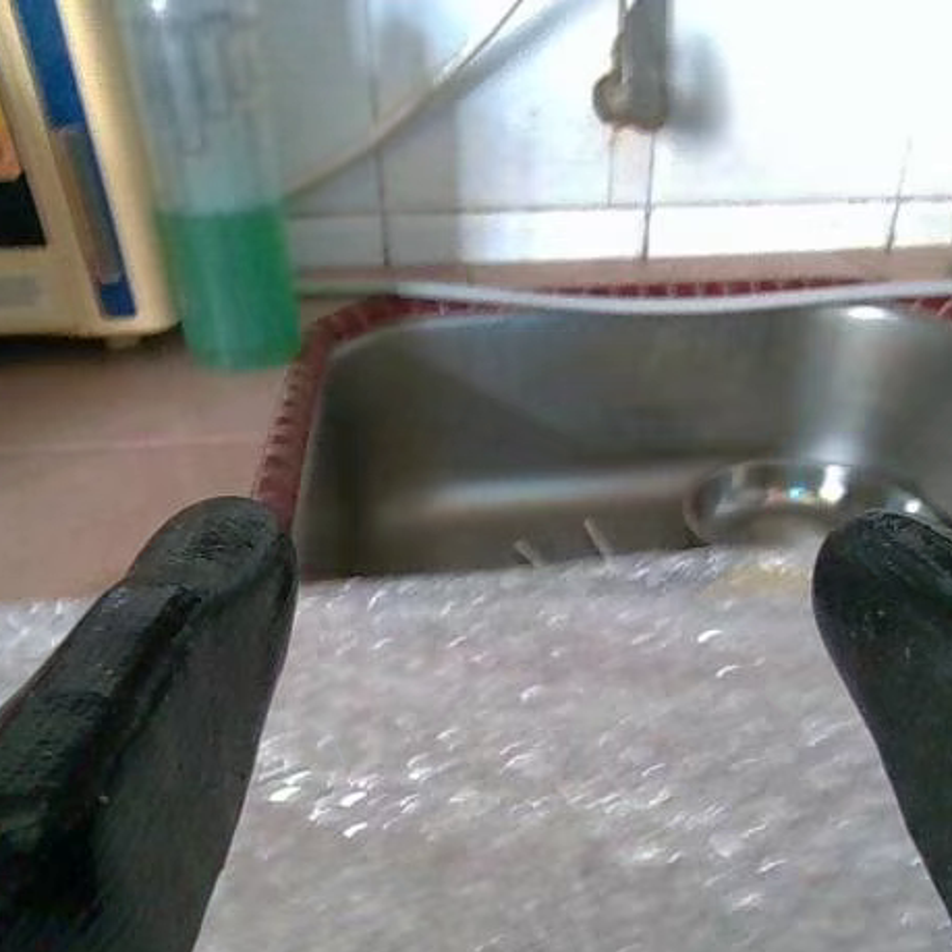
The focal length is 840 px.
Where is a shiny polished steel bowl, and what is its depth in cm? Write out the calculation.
Position in the image: (778, 502)
Edges: (685, 502), (924, 502)
Size in the image = 924 − 685 = 239 px
Physical size ≈ 15.6 cm
Depth = focal length × physical size / size in the image = 840 × 15.6 / 239 = 54.8 cm
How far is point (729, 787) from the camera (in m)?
0.181
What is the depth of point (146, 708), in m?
0.065
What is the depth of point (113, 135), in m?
0.391
